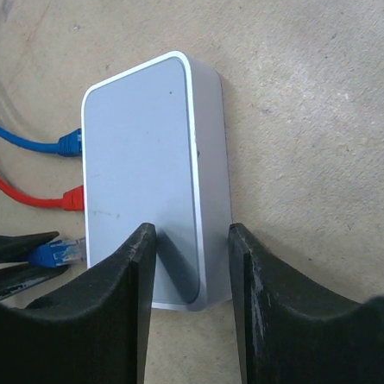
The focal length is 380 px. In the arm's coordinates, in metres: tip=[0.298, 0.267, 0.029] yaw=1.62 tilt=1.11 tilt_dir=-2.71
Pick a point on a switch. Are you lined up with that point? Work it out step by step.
Switch: pixel (139, 159)
Going straight down, the gripper lands at: (192, 257)
Error right in the image ≈ -0.021 m
Error up in the image ≈ 0.040 m
Image right, in the arm's axes = (cos(yaw), sin(yaw)) = (cos(1.62), sin(1.62)) = (-0.049, 0.999)
Image up, in the arm's axes = (-sin(yaw), cos(yaw)) = (-0.999, -0.049)
Move = error right × image right + error up × image up = -0.021 × (-0.049, 0.999) + 0.040 × (-0.999, -0.049) = (-0.039, -0.023) m
Target = tip + move = (0.298, 0.267) + (-0.039, -0.023) = (0.259, 0.244) m
Length of the move = √((-0.039)² + (-0.023)²) = 0.045 m
Lined up (within 0.02 m)? 0.045 ≥ 0.02, so no
